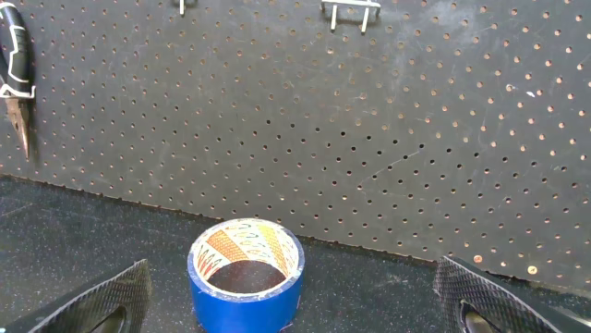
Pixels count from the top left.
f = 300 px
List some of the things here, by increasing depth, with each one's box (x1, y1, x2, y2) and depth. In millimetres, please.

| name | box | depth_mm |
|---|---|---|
| blue tape roll | [187, 218, 305, 333] | 211 |
| black-handled pliers | [0, 2, 35, 158] | 345 |

